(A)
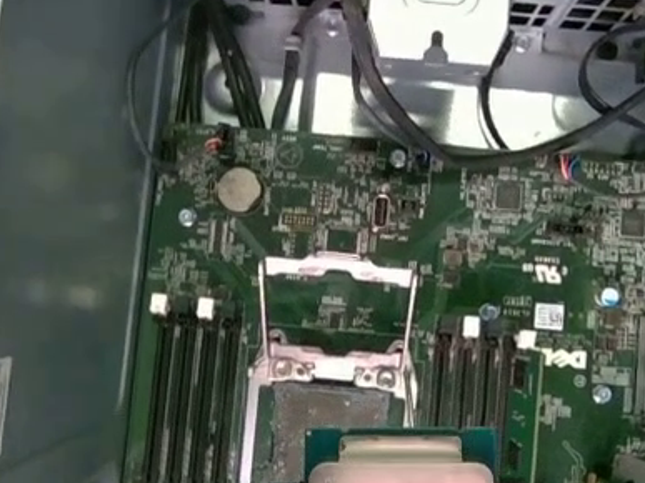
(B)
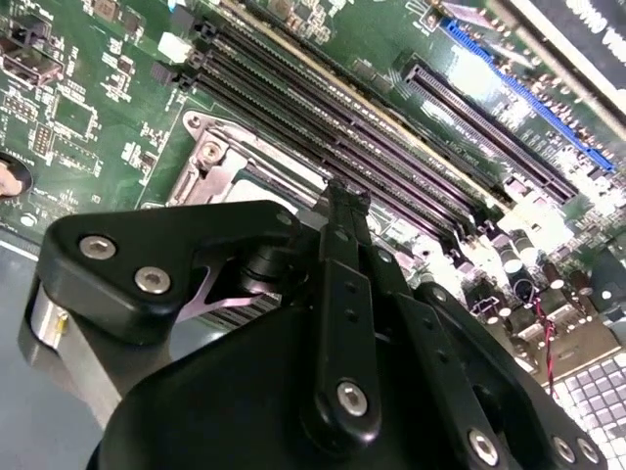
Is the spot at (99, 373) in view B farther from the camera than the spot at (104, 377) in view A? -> No
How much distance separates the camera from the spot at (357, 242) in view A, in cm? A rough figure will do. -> Roughly 30 cm
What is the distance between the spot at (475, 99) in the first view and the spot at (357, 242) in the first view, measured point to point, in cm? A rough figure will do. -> Roughly 9 cm
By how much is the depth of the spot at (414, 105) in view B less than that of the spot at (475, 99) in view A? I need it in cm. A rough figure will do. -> 17 cm
